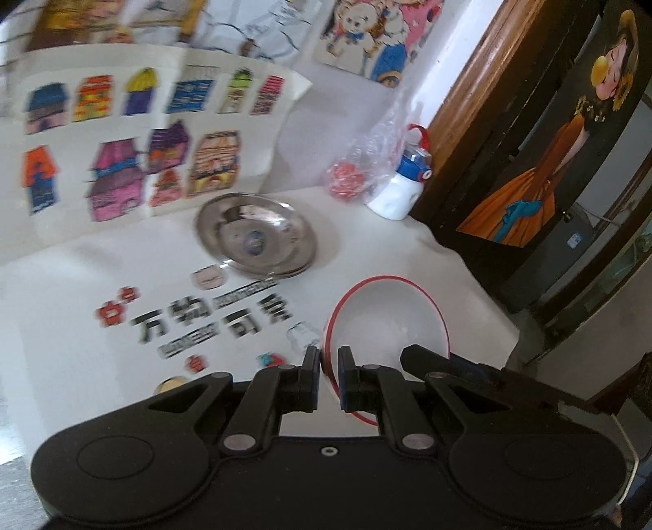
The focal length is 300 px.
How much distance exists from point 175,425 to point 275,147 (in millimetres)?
467

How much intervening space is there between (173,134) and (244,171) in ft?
0.468

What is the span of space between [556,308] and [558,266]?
21.25 inches

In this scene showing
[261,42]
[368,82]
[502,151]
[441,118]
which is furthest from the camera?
[502,151]

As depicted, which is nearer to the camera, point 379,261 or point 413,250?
point 379,261

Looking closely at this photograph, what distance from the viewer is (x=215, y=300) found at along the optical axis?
0.330 metres

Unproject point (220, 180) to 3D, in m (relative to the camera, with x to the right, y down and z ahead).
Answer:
(-0.159, -0.148, 0.410)

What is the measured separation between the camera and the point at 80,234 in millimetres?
286

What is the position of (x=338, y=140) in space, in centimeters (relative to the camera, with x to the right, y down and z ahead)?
(1.9, -27.0, 54.3)

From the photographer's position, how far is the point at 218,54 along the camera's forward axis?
258mm

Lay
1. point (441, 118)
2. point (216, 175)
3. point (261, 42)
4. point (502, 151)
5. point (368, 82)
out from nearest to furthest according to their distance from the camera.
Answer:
point (261, 42)
point (216, 175)
point (368, 82)
point (441, 118)
point (502, 151)

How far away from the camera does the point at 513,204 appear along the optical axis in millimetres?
955

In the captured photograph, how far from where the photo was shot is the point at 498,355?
0.477 metres

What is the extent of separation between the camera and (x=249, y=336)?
0.320 meters

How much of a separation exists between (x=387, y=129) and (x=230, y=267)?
36.2 cm

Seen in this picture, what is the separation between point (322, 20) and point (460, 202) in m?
0.702

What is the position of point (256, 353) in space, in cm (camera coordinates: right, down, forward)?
(-7.6, 7.6, 31.0)

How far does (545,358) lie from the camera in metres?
1.410

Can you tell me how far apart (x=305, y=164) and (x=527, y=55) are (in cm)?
59.9

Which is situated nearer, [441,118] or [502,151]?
[441,118]

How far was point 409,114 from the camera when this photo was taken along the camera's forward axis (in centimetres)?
48.8

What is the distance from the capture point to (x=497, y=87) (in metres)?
0.477

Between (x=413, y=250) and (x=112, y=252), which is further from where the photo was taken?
(x=413, y=250)
